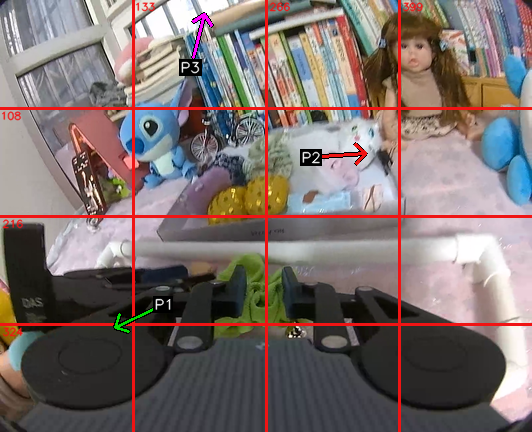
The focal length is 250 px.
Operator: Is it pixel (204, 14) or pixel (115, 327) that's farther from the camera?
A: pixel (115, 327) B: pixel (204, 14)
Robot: B
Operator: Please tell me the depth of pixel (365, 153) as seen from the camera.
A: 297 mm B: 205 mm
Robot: A
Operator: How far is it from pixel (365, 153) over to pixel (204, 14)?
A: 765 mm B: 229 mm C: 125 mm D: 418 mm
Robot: A
